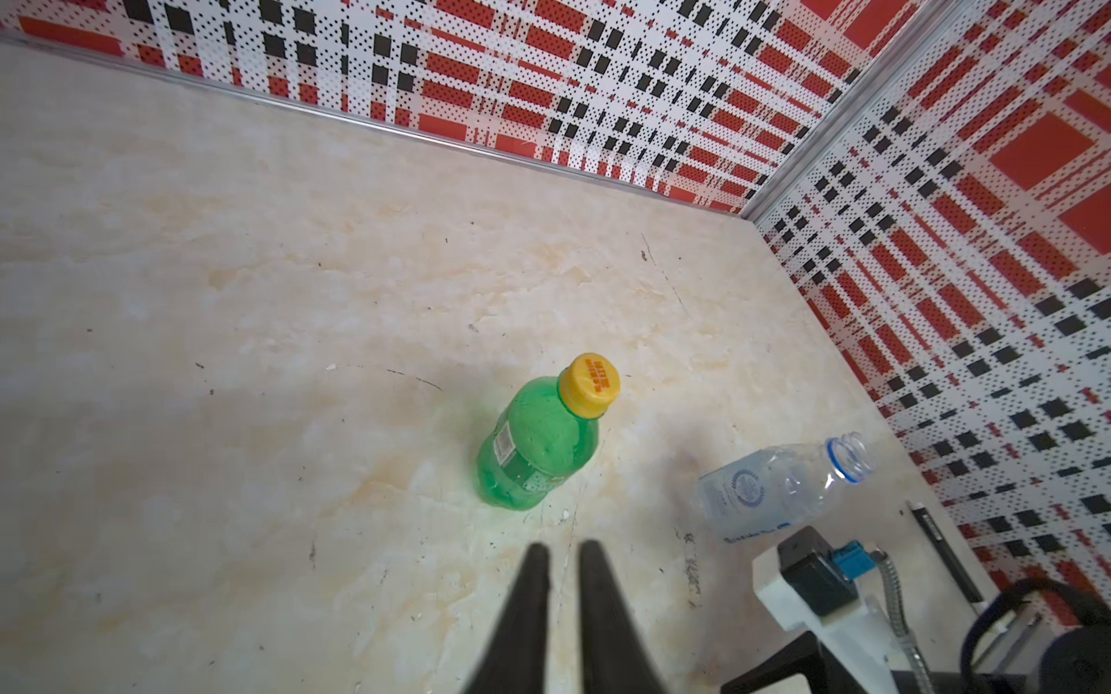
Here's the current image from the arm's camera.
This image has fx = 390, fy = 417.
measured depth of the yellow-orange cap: 204 mm.
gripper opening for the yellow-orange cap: 28 mm.
